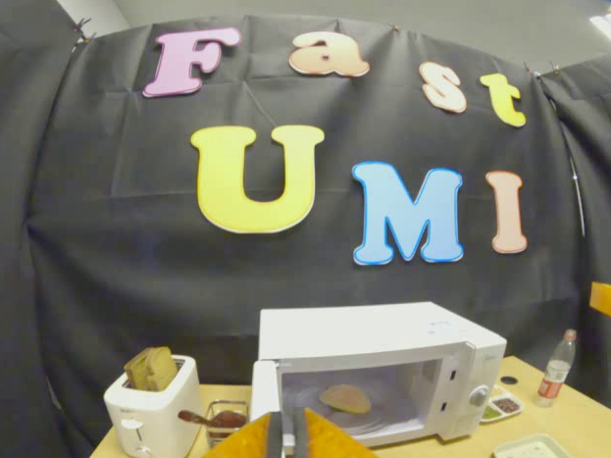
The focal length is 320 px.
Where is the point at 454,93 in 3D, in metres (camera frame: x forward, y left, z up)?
(0.958, -0.543, 0.581)

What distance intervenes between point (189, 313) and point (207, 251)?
0.183 meters

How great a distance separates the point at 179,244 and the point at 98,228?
23.3 centimetres

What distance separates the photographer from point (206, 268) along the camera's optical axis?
74.5 cm

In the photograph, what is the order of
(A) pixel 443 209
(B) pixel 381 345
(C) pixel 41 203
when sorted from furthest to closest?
(A) pixel 443 209
(C) pixel 41 203
(B) pixel 381 345

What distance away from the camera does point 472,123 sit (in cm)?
94.6

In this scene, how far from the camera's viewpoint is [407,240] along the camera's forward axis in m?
0.872

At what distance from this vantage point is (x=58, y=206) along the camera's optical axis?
65.9 centimetres

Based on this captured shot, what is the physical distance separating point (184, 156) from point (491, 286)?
1.036 meters

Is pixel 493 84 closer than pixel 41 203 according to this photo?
No

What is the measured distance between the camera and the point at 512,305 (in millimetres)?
892

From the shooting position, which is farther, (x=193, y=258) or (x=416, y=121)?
(x=416, y=121)

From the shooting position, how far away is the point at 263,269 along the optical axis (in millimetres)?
786

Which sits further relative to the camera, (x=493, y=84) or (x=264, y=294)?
(x=493, y=84)

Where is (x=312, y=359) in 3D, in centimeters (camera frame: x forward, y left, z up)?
(42.0, -1.2, -21.4)

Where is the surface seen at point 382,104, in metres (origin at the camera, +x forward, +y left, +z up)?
(0.890, -0.242, 0.447)

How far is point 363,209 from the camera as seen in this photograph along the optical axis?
0.852m

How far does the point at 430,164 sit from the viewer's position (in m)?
0.904

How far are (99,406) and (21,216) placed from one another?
0.682 metres

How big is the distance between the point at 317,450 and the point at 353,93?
0.983m

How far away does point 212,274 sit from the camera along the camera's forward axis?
0.747 m

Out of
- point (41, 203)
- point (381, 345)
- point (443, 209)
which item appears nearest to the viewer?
point (381, 345)

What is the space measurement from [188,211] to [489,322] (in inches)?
39.38
